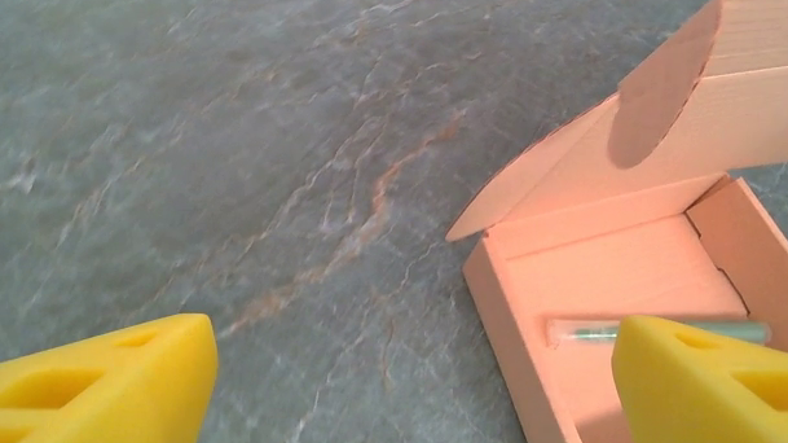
Input: hmm, the lid... left of my hand or right?
Output: Right
Input: How far is the paper box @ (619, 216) displaced sideways from the gripper fingers?
Output: Right 108 millimetres
Input: How far is the lid in front of your fingers, counting only the gripper's forward direction?
Output: Roughly 88 millimetres
